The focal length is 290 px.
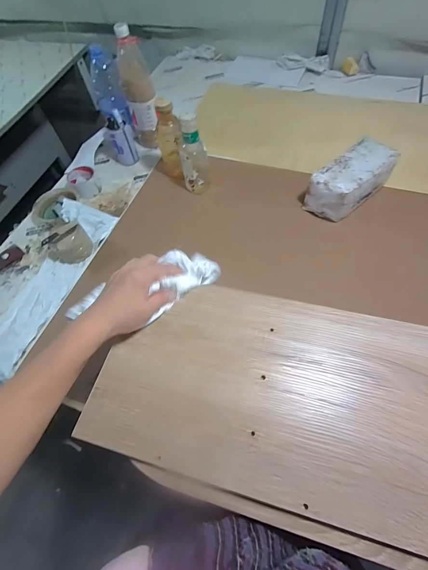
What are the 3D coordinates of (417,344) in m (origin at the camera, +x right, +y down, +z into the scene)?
(0.251, 0.074, 0.354)

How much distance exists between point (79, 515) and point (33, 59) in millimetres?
2003

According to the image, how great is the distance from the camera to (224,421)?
1.098 ft

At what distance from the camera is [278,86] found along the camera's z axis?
110.0 cm

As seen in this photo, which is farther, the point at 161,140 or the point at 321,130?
the point at 321,130

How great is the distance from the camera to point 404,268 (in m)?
0.630

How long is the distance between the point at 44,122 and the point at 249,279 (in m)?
1.620

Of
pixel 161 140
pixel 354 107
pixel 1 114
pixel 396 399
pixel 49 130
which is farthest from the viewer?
pixel 49 130

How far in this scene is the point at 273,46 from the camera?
1.133 metres

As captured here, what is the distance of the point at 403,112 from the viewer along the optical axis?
910 millimetres

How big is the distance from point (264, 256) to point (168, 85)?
855mm

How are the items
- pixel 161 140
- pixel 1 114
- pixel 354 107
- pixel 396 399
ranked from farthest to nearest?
pixel 1 114 → pixel 354 107 → pixel 161 140 → pixel 396 399

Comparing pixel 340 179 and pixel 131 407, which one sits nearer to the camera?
pixel 131 407

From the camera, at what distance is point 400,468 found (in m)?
0.298

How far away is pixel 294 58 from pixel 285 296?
978 millimetres

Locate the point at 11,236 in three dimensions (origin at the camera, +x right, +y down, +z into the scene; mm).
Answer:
(-572, -137, 807)

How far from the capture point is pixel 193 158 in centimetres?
72.6

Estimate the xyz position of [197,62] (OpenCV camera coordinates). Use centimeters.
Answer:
(-6.9, -94.8, 121.7)

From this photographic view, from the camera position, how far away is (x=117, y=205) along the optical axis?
84.5 centimetres

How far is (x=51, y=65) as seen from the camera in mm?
1274

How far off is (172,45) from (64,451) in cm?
187.0

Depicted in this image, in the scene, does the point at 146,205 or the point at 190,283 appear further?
the point at 146,205

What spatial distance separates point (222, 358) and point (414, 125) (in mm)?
1007
